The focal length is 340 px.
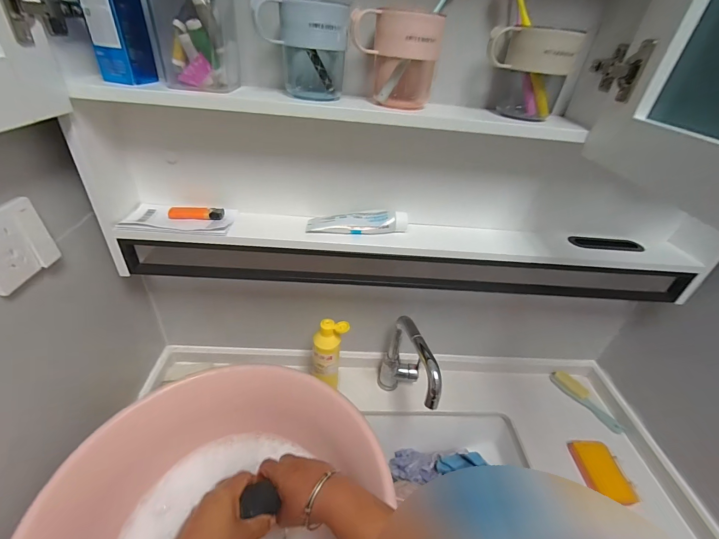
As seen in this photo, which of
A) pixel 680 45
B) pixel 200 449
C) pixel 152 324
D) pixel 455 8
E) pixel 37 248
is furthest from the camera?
pixel 152 324

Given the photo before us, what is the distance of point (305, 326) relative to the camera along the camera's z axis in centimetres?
90.3

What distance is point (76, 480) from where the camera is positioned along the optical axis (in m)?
0.428

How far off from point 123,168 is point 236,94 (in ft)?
0.699

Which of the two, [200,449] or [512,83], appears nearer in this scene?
[512,83]

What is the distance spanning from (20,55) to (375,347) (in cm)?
81.0

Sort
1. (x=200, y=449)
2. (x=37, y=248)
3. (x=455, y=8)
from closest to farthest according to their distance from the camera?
(x=37, y=248) < (x=455, y=8) < (x=200, y=449)

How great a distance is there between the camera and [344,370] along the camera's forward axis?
825mm

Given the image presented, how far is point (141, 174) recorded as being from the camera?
1.772 ft

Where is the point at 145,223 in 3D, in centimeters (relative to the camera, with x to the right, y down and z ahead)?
(-32.1, -6.9, 50.9)

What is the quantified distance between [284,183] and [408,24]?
413mm

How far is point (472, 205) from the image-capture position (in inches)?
26.37

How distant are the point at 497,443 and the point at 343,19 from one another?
829mm

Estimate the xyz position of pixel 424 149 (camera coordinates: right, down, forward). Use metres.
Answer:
(0.132, -0.241, 0.683)

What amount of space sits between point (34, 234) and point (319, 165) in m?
0.479

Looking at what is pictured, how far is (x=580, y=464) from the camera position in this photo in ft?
2.165

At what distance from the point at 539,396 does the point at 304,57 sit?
2.712 feet

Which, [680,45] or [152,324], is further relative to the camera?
[152,324]

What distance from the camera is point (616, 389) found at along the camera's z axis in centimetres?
74.3

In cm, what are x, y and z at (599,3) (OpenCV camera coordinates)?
(31.8, -35.3, 44.9)

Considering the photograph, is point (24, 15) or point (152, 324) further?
point (152, 324)

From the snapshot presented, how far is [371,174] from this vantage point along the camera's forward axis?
743 mm

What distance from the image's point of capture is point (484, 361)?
2.689 ft
